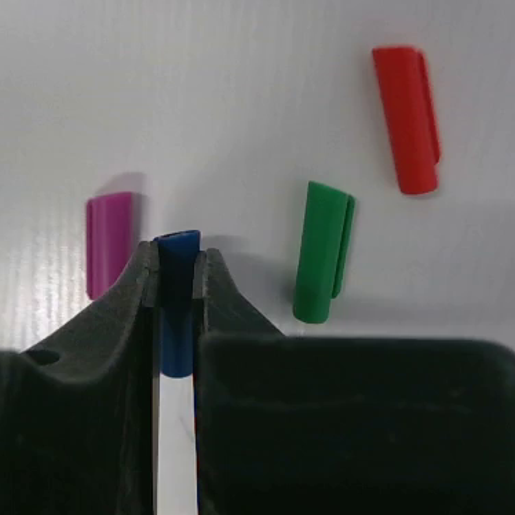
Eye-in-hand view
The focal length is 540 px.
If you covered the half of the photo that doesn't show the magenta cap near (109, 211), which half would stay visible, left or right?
left

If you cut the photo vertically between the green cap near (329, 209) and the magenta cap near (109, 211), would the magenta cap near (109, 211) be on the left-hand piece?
yes

